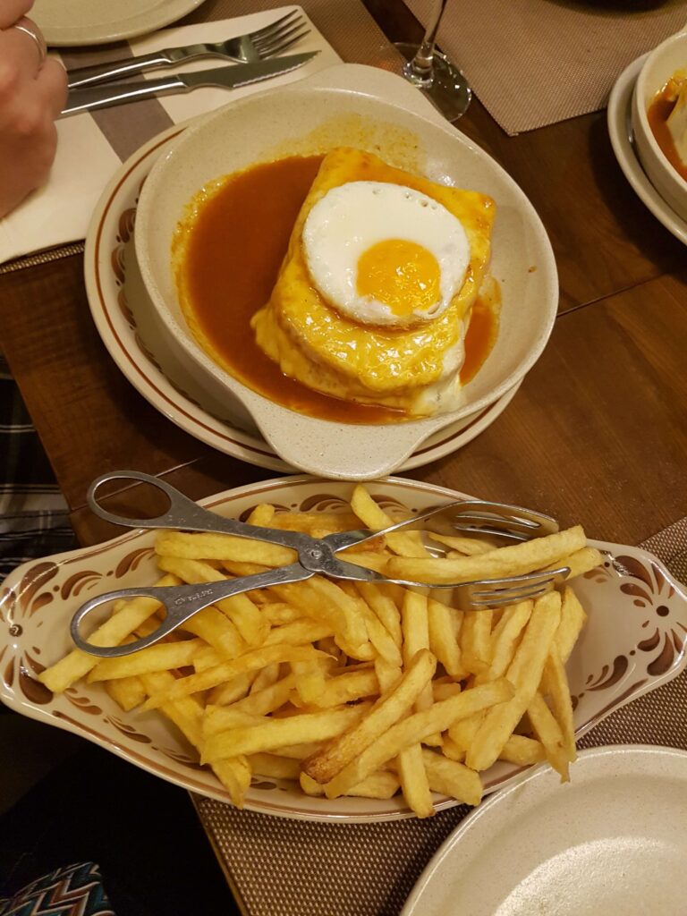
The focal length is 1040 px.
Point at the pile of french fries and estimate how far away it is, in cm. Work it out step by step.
Position in the image: (351, 664)
Edge pixels: (54, 664), (563, 669)
Apparent size = √((563 − 54)² + (669 − 664)²) = 509 px
Actual size ≈ 21.5 cm
Distance = focal length × actual size / apparent size = 1040 × 21.5 / 509 = 43.9 cm
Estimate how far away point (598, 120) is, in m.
0.666
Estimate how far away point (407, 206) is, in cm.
52.8
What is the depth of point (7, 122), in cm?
49.3
